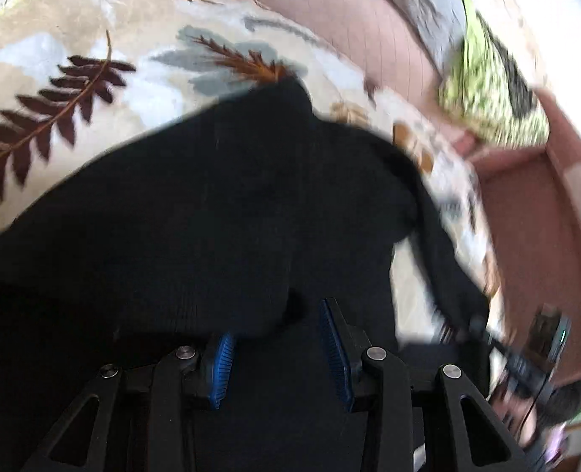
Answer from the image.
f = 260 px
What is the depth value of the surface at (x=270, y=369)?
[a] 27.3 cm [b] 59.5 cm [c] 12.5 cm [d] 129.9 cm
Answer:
c
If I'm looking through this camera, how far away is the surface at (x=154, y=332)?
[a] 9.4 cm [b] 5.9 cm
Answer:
a
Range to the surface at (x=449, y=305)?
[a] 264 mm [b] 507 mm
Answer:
a
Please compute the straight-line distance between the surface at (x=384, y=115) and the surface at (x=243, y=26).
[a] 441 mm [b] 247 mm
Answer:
b
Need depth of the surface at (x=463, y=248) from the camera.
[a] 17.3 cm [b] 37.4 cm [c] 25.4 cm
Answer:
b
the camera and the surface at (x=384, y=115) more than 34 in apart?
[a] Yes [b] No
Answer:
b
